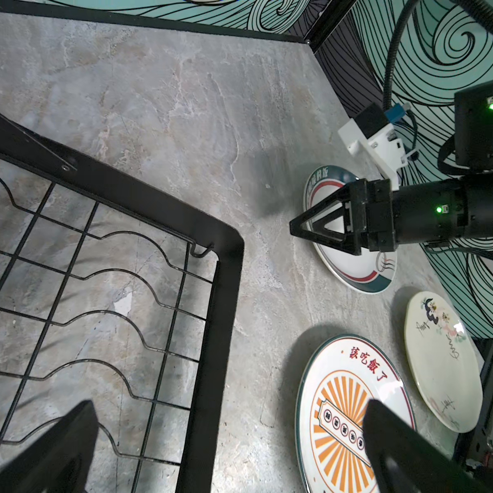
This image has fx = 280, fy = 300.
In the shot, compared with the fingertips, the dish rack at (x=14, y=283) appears higher.
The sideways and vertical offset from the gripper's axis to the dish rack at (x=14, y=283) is 16.2 cm to the left and 2.6 cm down.
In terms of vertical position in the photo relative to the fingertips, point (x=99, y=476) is further down.
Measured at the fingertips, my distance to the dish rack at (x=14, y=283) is 19.9 cm.
